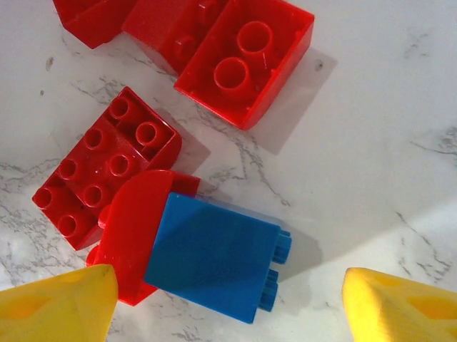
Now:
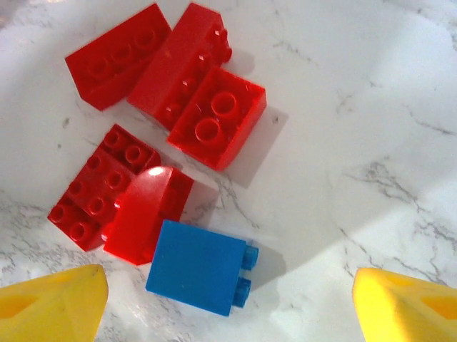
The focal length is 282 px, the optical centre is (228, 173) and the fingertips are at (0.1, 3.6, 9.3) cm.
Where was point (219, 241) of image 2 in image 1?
[242, 225]
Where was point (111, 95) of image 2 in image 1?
[103, 23]
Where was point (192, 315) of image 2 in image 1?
[202, 307]
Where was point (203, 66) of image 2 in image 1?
out of view
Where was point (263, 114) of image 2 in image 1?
[304, 56]
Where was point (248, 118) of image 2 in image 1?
[287, 59]
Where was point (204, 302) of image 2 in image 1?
[221, 304]
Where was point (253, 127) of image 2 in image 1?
[291, 74]
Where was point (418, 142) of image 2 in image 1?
out of view
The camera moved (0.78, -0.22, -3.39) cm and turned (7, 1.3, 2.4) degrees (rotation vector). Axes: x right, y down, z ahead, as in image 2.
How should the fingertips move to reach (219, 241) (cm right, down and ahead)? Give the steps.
Same point in image 1: (242, 225)
Lens distortion: small
Corrected for the turn = (242, 225) rotated by (-7, -1.3, -2.4) degrees = (239, 261)
Disparity in x = 239 - 219 = 20 px
Pixels from centre = 239 - 228 = 11 px
Depth = (focal length * move right - pixels from centre * move ahead) / disparity = (282 * 0.78 - 11 * (-3.39)) / 20 = (219.96 - (-37.29)) / 20 = 257.25 / 20 = 12.9 cm
Right of the camera = (x - centre x) * depth / focal length = (219 - 228) * 12.9 / 282 = -0.4 cm
Down from the camera = (y - centre y) * depth / focal length = (241 - 173) * 12.9 / 282 = 3.1 cm
Offset = (right, down, depth) - fingertips = (-0.4, 3.1, 12.9) - (0.1, 3.6, 9.3) = (-0.5, -0.5, 3.6) cm
Between the fingers? no
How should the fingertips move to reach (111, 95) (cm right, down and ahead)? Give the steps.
Same point in image 1: (103, 23)
Lens distortion: small
Corrected for the turn = (103, 23) rotated by (-7, -1.3, -2.4) degrees = (97, 69)
Disparity in y = 69 - 95 = -26 px
Pixels from centre = 69 - 173 = -104 px
Depth = (focal length * move down - pixels from centre * move ahead) / disparity = (282 * (-0.22) - (-104) * (-3.39)) / (-26) = (-62.04 - 352.56) / (-26) = -414.6 / (-26) = 15.9 cm
Right of the camera = (x - centre x) * depth / focal length = (111 - 228) * 15.9 / 282 = -6.6 cm
Down from the camera = (y - centre y) * depth / focal length = (95 - 173) * 15.9 / 282 = -4.4 cm
Offset = (right, down, depth) - fingertips = (-6.6, -4.4, 15.9) - (0.1, 3.6, 9.3) = (-6.7, -8.0, 6.6) cm
Between the fingers? no
